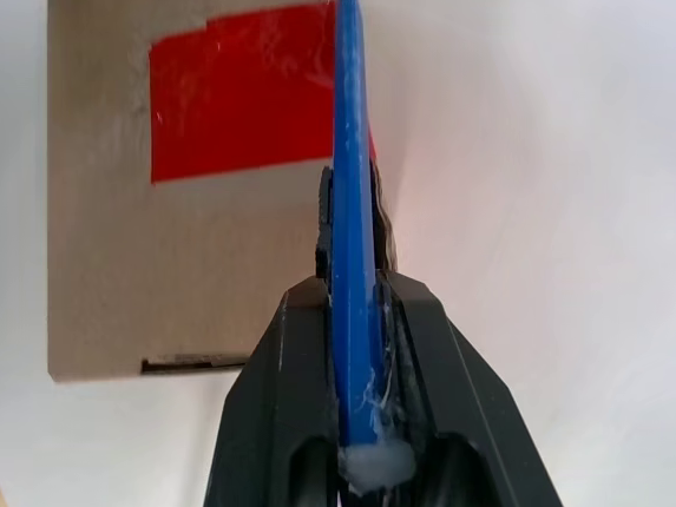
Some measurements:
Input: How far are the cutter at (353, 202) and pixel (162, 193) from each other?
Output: roughly 2.9 inches
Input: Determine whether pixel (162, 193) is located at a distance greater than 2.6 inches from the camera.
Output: yes
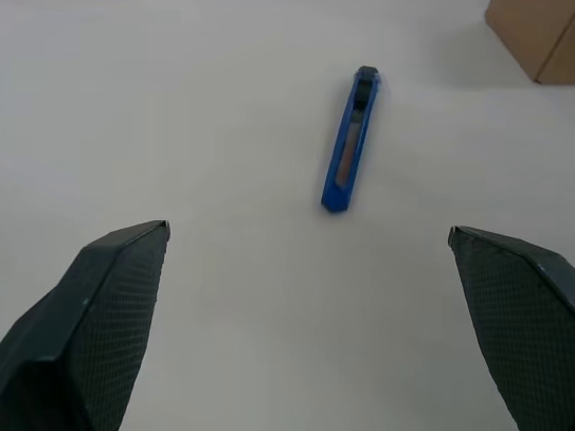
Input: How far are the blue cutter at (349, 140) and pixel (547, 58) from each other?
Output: roughly 6.1 inches
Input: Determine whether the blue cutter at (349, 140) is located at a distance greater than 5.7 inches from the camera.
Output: yes
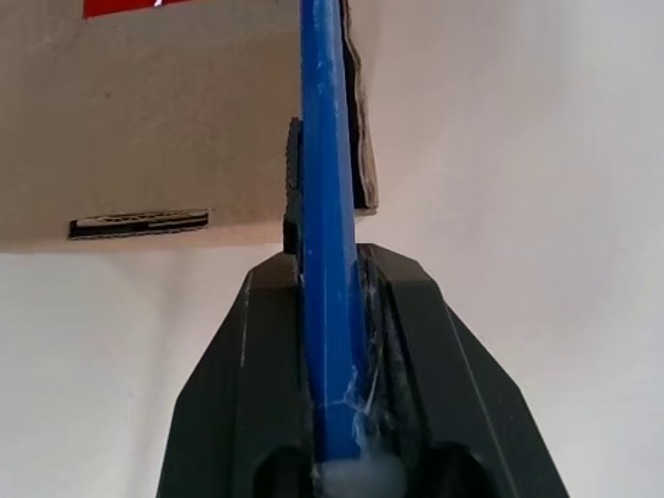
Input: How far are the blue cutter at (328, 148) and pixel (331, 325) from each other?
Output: roughly 0.9 inches
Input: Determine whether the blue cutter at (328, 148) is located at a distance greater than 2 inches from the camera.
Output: yes
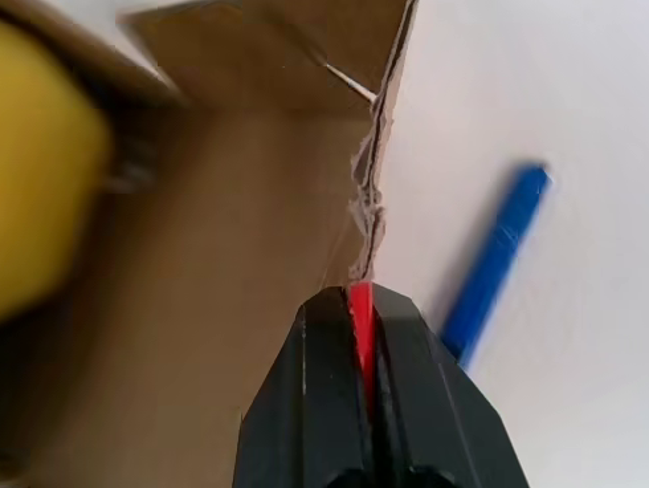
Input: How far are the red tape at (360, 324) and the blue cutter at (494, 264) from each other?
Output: roughly 6.3 inches
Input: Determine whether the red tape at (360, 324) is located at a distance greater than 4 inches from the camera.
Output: no
